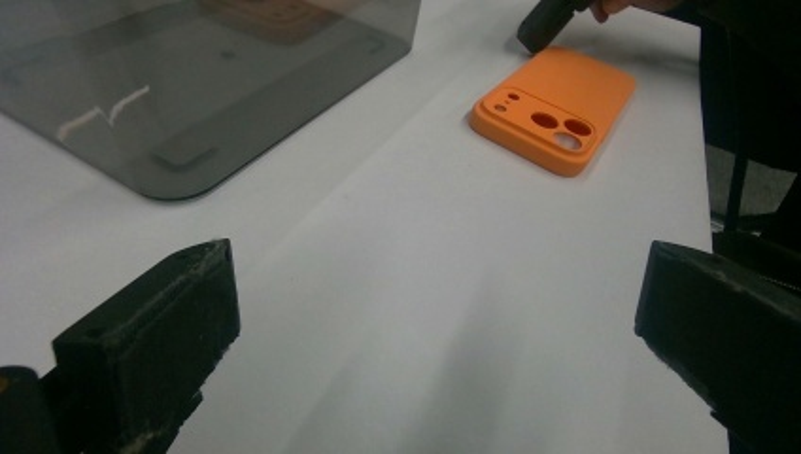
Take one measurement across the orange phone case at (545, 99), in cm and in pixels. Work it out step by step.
Actual size ~ 7.1 cm
Opposite edges: (507, 79), (607, 133)
Size in the image = sqrt((607 - 507)**2 + (133 - 79)**2) = 114 px
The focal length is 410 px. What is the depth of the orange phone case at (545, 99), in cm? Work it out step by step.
Distance = focal length * actual size / size in the image = 410 * 7.1 / 114 = 25.5 cm
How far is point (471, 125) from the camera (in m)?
0.25
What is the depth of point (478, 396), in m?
0.14
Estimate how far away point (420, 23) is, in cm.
34.7
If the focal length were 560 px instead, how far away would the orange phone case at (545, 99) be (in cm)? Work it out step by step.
Distance = focal length * actual size / size in the image = 560 * 7.1 / 114 = 34.9 cm
